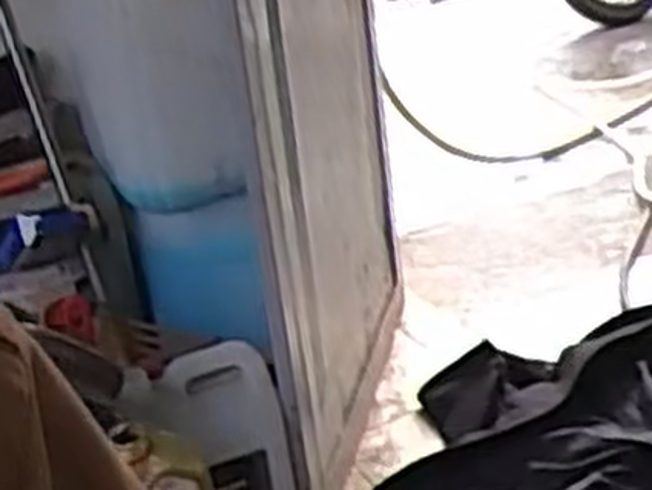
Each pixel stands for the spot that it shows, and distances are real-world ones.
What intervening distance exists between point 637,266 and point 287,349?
867mm

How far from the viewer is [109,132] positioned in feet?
5.560

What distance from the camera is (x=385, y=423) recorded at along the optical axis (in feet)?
5.725

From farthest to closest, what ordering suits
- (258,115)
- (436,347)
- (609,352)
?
(436,347), (609,352), (258,115)

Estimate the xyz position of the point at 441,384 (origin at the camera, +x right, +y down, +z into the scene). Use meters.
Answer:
(0.164, 0.199, 1.724)

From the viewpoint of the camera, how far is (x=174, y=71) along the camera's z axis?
1.559m

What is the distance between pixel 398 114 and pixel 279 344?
5.116 ft

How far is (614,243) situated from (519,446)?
785 mm

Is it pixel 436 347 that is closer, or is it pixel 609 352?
pixel 609 352

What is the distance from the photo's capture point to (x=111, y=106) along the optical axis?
1668 mm

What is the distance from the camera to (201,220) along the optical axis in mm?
1630

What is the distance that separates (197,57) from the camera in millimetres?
1513

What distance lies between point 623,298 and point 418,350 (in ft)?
1.257

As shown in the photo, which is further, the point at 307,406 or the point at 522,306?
the point at 522,306

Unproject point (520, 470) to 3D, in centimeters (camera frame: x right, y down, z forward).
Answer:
(24.6, 28.5, 151.7)

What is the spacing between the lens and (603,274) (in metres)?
2.126

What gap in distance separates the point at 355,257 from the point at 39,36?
553 millimetres

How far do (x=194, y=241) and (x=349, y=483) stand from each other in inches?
15.24

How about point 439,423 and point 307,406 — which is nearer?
point 307,406

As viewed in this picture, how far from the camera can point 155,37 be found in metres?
1.561

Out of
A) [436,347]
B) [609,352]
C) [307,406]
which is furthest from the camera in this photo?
[436,347]

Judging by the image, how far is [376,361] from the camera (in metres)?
1.849

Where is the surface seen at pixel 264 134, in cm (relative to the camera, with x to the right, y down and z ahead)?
(-6.4, -11.5, 127.5)
